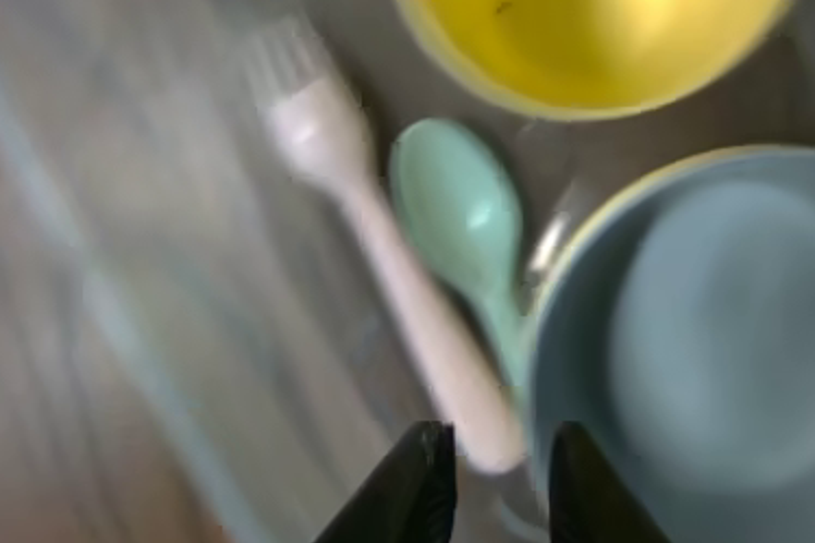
Tell me the sideways offset of the bowl @ (785, 341) relative to the end effector. I need it in cm.
Answer: It's 8 cm to the right.
Would the tool's pointing direction hit within 3 cm of the pale green spoon @ (449, 184)? Yes or no?
Answer: yes
What's the forward offset of the pale green spoon @ (449, 184) from the fingertips along the tool axis? I need it in cm.
Answer: 13 cm or so.
